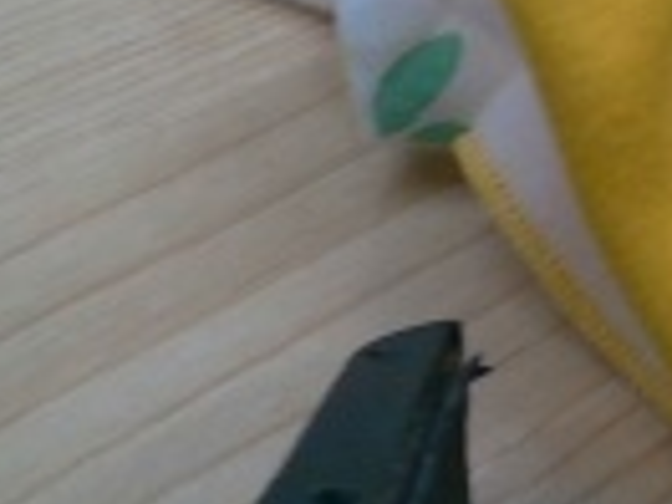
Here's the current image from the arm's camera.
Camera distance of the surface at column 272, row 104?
It's about 15.3 cm away.

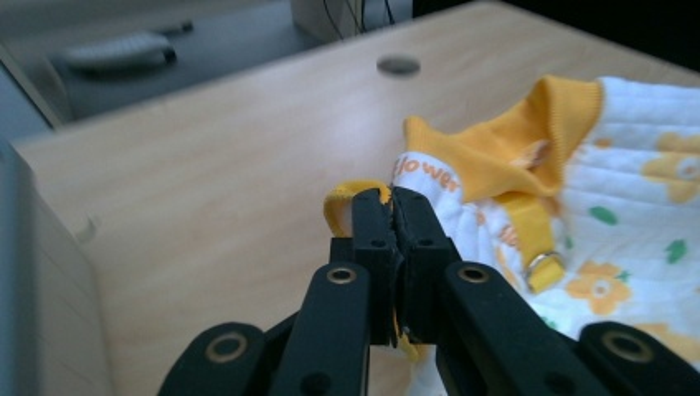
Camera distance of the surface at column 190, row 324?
It's about 19.8 cm away.

